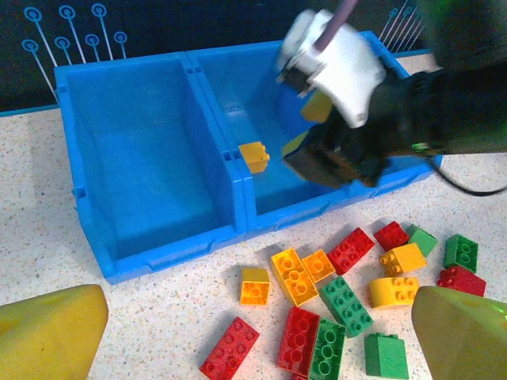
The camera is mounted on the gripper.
If the red lego near (231, 350) were spun around to face directly away from the yellow brick near (318, 264), which side of the picture would it be facing, left or right?
Answer: Left.
If you cropped rows off the top of the photo one at a time, which of the red lego near (231, 350) or the yellow lego near (293, 277) would disappear first?
Answer: The yellow lego.
Reading the image line by line, starting at the top like a page of text, which of the red lego near (231, 350) or the yellow brick near (318, 264) comes earlier?
Answer: The yellow brick.
From the camera's view, which side of the red lego near (231, 350) faces away from the yellow brick near (318, 264), right or left, so a sideways reach there won't hit the yellow brick near (318, 264)?
Answer: Left.
